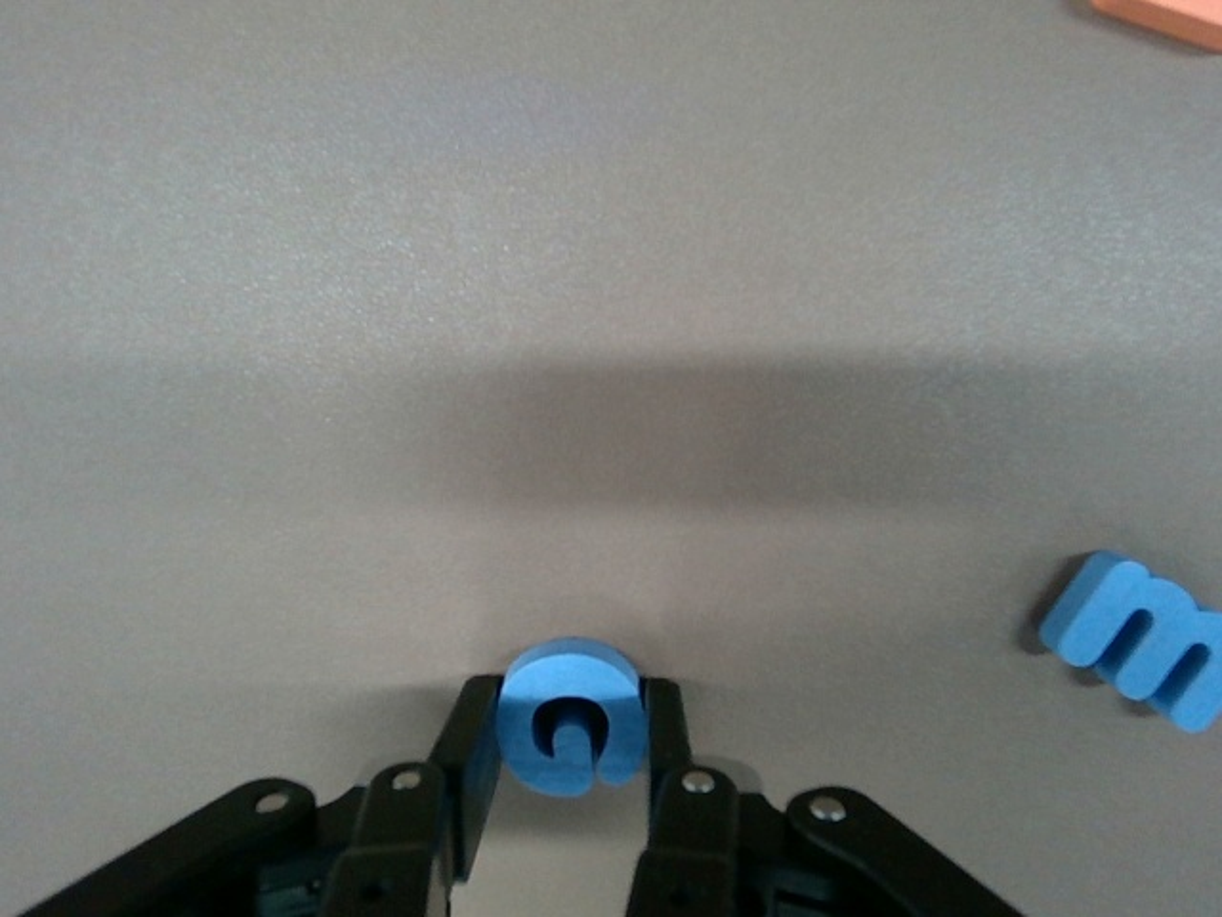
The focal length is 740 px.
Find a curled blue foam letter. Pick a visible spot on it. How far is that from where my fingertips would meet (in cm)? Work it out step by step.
Where the fingertips would meet: at (570, 746), depth ≈ 16.4 cm
Curled blue foam letter: at (569, 711), depth ≈ 15.7 cm
Ahead = object depth - fingertip depth = 15.7 - 16.4 = -0.7 cm
Right of the fingertips ≈ 0.0 cm
Down from the fingertips ≈ -1.0 cm
Straight-line distance = √(ahead² + right² + down²) = √((-0.7)² + 0.0² + (-1.0)²) = 1.2 cm
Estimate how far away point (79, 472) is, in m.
0.149
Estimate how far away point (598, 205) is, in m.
0.141
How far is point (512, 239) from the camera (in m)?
0.142
